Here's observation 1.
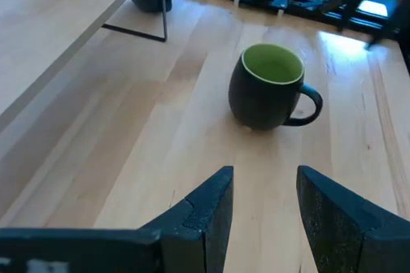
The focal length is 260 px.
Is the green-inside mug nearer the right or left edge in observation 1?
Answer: Right.
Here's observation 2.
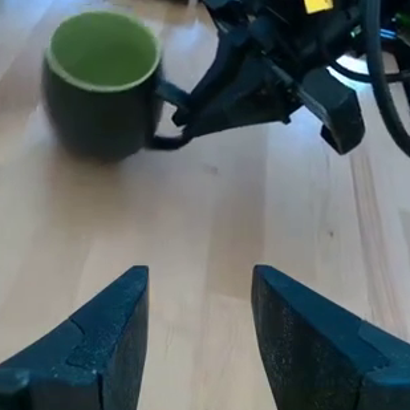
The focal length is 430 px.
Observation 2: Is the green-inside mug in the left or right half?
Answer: Left.
